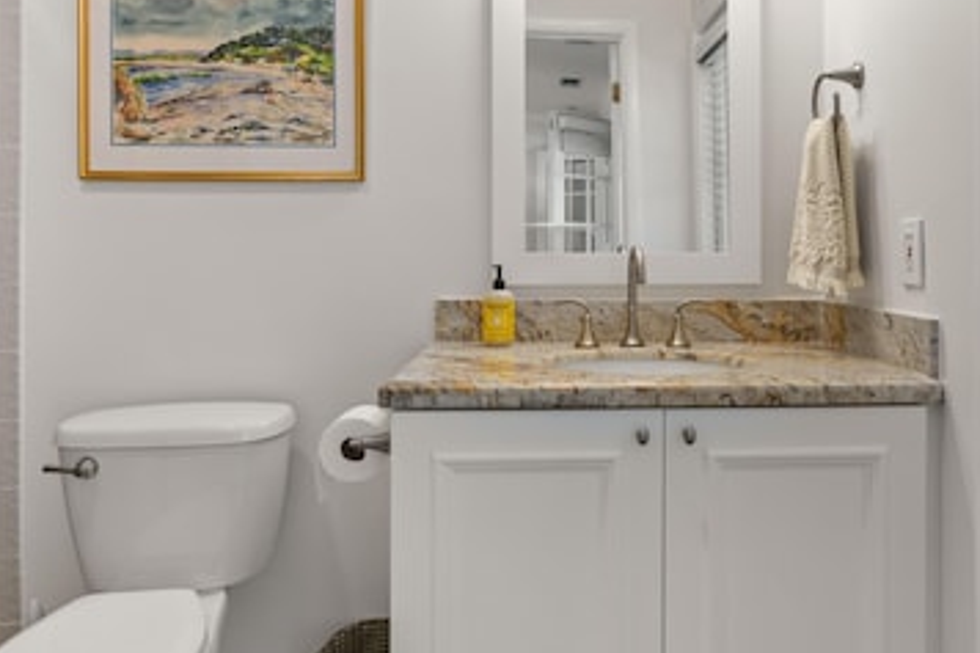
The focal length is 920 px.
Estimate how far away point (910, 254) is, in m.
1.656
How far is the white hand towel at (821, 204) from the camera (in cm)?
183.1
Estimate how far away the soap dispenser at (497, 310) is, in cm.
201.8
